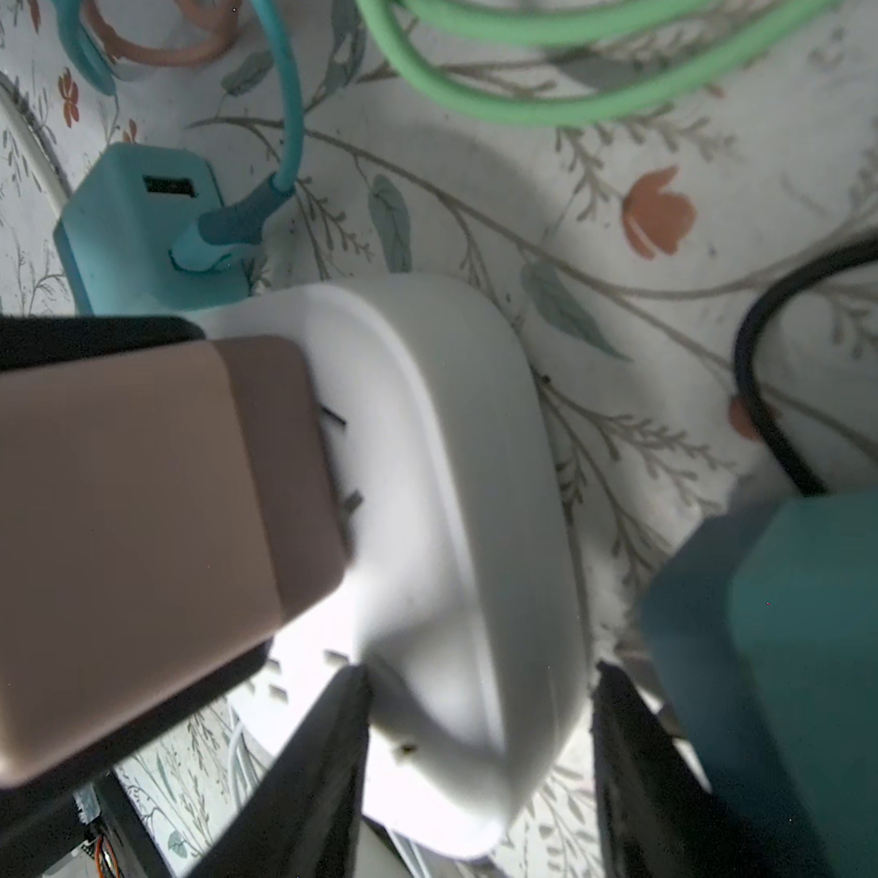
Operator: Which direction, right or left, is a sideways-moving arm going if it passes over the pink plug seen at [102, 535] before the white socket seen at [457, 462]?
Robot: right
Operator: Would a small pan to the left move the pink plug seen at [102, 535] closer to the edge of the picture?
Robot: no
